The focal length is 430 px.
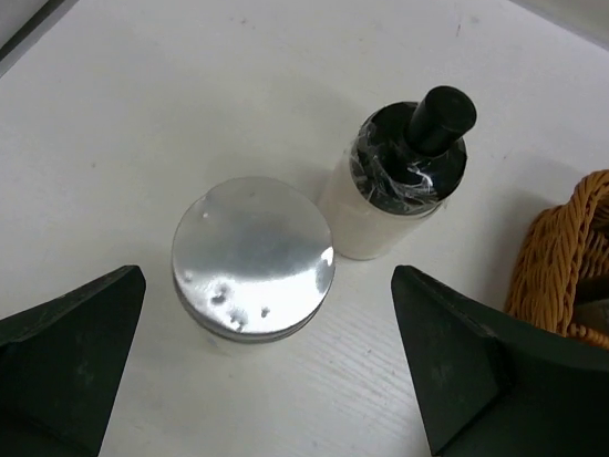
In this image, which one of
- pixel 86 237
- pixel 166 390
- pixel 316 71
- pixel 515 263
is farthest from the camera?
pixel 316 71

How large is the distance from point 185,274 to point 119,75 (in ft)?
0.837

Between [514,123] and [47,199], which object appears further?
[514,123]

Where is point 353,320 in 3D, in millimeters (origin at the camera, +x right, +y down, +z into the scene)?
(33, 63, 298)

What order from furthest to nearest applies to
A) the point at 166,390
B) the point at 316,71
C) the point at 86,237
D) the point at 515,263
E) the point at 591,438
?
the point at 316,71 > the point at 515,263 > the point at 86,237 > the point at 166,390 > the point at 591,438

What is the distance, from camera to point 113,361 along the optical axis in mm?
121

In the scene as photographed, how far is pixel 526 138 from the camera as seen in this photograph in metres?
0.377

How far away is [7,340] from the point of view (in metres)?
0.080

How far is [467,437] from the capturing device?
9.1 centimetres

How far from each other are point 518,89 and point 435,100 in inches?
9.92

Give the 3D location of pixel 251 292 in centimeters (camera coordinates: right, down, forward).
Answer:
(-1.8, 2.1, 14.2)

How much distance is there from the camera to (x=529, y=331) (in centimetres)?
8.9

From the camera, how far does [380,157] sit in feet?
0.706

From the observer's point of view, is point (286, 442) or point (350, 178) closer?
point (350, 178)

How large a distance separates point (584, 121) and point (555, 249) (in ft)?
0.586

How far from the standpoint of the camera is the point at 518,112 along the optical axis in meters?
0.386

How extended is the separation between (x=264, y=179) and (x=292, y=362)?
0.538ft

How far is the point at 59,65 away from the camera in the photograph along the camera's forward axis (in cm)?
32.3

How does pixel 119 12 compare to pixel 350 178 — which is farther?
pixel 119 12

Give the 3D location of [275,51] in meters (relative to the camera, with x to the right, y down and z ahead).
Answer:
(-0.025, -0.150, 0.363)

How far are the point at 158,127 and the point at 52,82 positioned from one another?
9.0 centimetres

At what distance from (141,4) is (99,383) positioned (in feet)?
1.134

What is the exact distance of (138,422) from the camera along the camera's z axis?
0.834 ft
